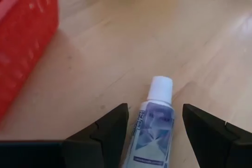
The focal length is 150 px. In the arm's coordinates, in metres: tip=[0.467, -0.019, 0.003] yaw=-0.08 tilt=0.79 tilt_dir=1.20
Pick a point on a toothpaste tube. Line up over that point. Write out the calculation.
Toothpaste tube: pixel (154, 122)
Spot straight below the gripper: (156, 111)
Gap right in the image ~ -0.005 m
Gap up in the image ~ -0.010 m
Image right, in the arm's axes = (cos(yaw), sin(yaw)) = (cos(-0.08), sin(-0.08)) = (0.997, -0.080)
Image up, in the arm's axes = (-sin(yaw), cos(yaw)) = (0.080, 0.997)
Move = gap right * image right + gap up * image up = -0.005 * (0.997, -0.080) + (-0.010) * (0.080, 0.997) = (-0.006, -0.010) m
New position = tip + move = (0.467, -0.019) + (-0.006, -0.010) = (0.461, -0.029) m
Distance to move = sqrt((-0.006)**2 + (-0.010)**2) = 0.012 m
Lined up already (within 0.02 m)? 0.012 < 0.02, so yes
